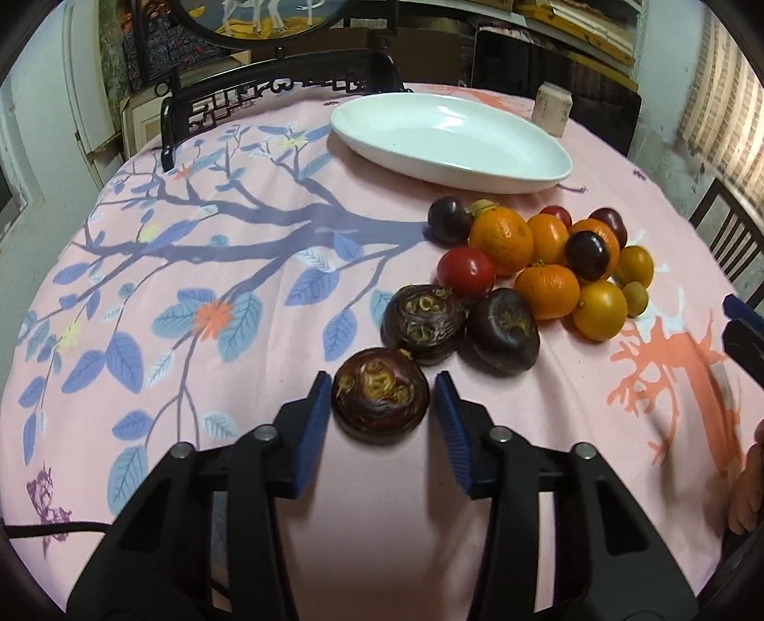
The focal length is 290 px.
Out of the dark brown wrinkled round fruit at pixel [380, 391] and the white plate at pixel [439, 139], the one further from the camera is the white plate.
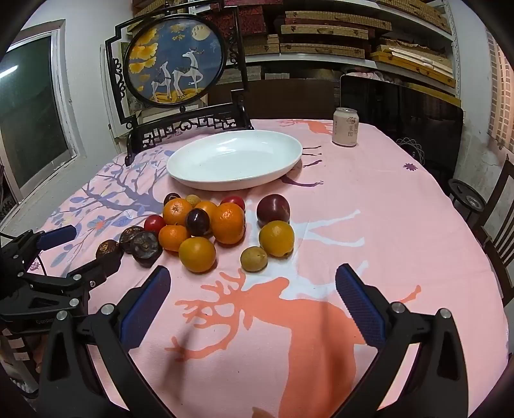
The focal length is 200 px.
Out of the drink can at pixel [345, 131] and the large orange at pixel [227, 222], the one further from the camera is the drink can.
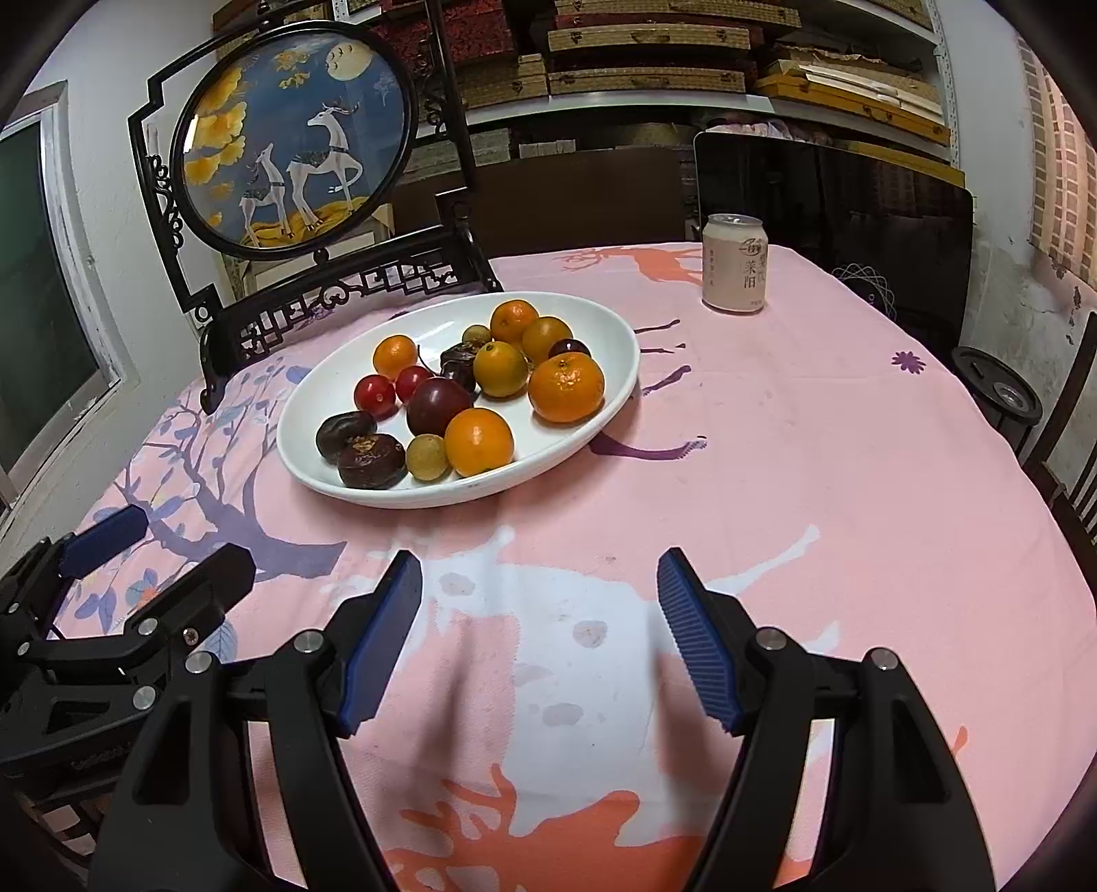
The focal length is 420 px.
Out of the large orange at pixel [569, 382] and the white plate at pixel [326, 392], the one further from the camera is the white plate.
